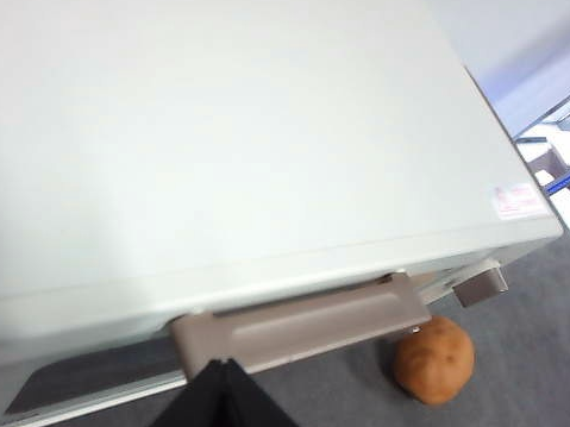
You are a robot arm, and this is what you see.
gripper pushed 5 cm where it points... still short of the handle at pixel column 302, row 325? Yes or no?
yes
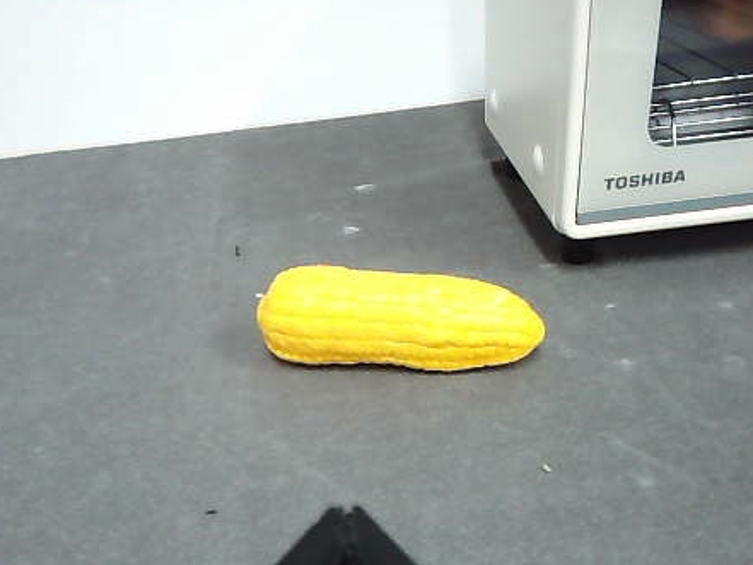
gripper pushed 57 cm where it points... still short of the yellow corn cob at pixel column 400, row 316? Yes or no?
no
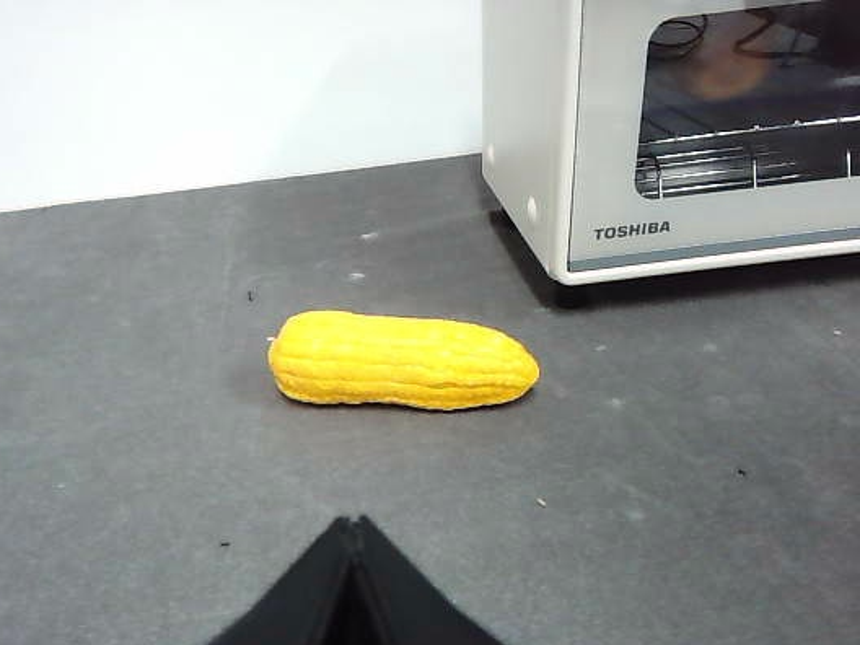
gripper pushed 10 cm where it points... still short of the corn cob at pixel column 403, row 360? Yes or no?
yes
